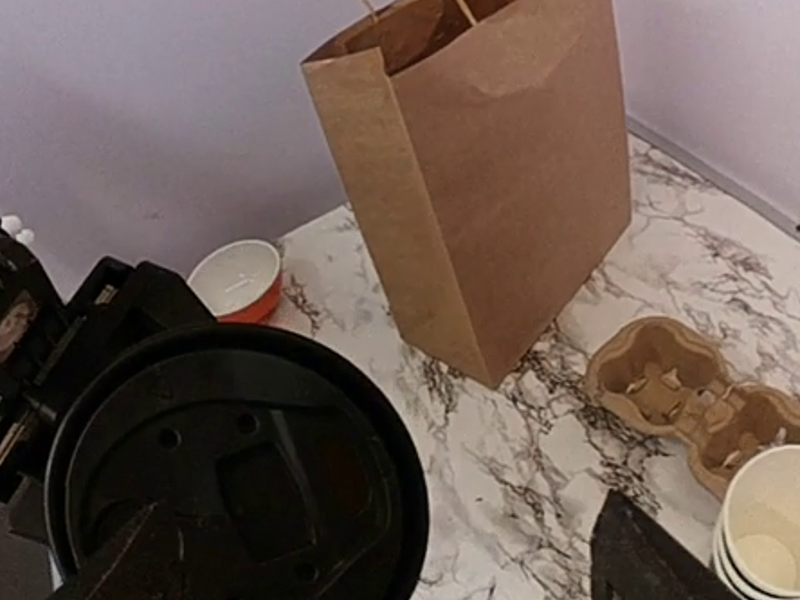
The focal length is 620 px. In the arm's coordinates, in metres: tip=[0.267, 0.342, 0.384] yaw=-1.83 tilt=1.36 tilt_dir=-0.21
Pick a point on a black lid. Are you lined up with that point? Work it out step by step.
Black lid: pixel (283, 463)
Where the gripper would land if lowered vertically: (425, 595)
Error right in the picture ≈ -0.023 m
Error up in the picture ≈ 0.022 m
Picture right, in the arm's axes = (cos(yaw), sin(yaw)) = (cos(-1.83), sin(-1.83)) = (-0.256, -0.967)
Picture up, in the arm's axes = (-sin(yaw), cos(yaw)) = (0.967, -0.256)
Move = error right * picture right + error up * picture up = -0.023 * (-0.256, -0.967) + 0.022 * (0.967, -0.256) = (0.027, 0.017) m
Goal = tip + move = (0.267, 0.342) + (0.027, 0.017) = (0.294, 0.359) m
Distance to move = sqrt(0.027^2 + 0.017^2) = 0.032 m
Lined up (within 0.02 m)? 0.032 >= 0.02, so no
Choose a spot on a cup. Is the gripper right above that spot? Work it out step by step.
Cup: pixel (793, 530)
Where the gripper would land if lowered vertically: (425, 595)
Error right in the picture ≈ 0.197 m
Error up in the picture ≈ 0.074 m
Picture right, in the arm's axes = (cos(yaw), sin(yaw)) = (cos(-1.83), sin(-1.83)) = (-0.256, -0.967)
Picture up, in the arm's axes = (-sin(yaw), cos(yaw)) = (0.967, -0.256)
Move = error right * picture right + error up * picture up = 0.197 * (-0.256, -0.967) + 0.074 * (0.967, -0.256) = (0.021, -0.209) m
Goal = tip + move = (0.267, 0.342) + (0.021, -0.209) = (0.288, 0.133) m
Distance to move = sqrt(0.021^2 + (-0.209)^2) = 0.210 m
Lined up (within 0.02 m)? 0.210 >= 0.02, so no
